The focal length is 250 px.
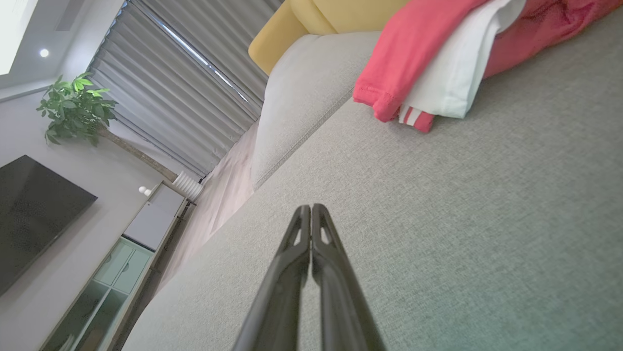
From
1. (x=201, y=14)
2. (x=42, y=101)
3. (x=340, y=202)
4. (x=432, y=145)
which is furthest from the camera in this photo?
(x=201, y=14)

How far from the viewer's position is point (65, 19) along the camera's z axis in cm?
271.6

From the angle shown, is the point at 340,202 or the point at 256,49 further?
the point at 256,49

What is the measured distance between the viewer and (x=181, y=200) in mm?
2966

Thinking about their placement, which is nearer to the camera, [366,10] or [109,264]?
[366,10]

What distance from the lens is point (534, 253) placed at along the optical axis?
119mm

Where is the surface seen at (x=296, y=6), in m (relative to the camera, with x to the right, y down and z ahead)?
(-0.117, -1.285, 1.972)

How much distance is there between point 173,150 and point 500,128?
14.259 ft

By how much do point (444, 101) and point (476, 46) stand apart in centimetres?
4.1

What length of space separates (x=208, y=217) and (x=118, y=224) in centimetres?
112.8

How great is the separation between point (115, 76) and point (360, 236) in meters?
4.312

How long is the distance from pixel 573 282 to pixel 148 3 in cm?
412.4

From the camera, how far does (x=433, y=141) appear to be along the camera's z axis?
20.6 centimetres

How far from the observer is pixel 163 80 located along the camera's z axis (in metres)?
3.413

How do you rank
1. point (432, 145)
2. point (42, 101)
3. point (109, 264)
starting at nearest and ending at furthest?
point (432, 145) → point (109, 264) → point (42, 101)

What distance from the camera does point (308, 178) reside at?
317 millimetres

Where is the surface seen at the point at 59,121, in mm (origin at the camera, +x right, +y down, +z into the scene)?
(-2687, -578, 2578)

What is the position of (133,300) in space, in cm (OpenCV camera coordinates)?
(-137.9, 96.6, 182.4)

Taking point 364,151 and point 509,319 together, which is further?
point 364,151

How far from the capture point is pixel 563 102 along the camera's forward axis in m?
0.153

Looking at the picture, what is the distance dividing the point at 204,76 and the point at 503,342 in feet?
12.898

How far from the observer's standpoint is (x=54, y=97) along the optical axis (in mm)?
2572

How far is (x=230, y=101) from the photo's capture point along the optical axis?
3.623 m
